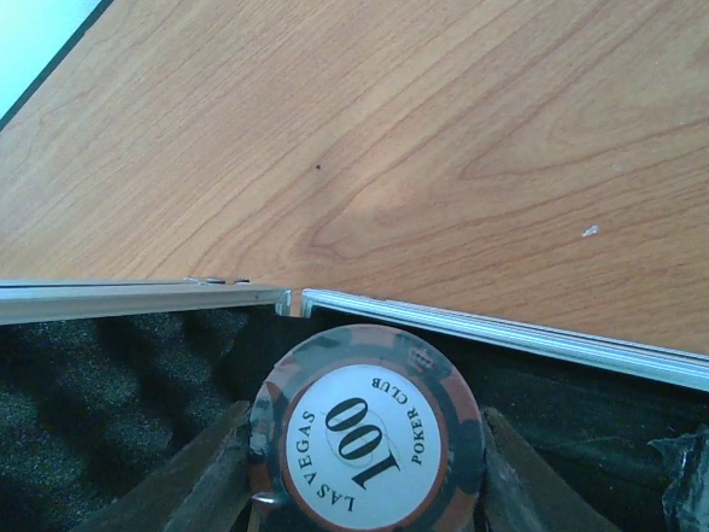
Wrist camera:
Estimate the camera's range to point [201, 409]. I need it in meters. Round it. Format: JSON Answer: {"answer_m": 0.14}
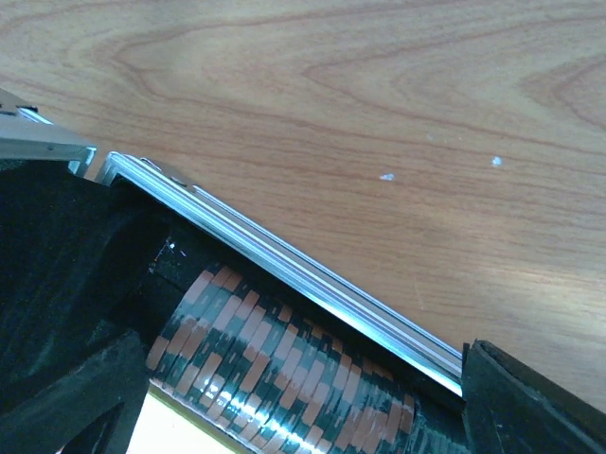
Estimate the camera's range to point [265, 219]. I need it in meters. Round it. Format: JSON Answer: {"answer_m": 0.13}
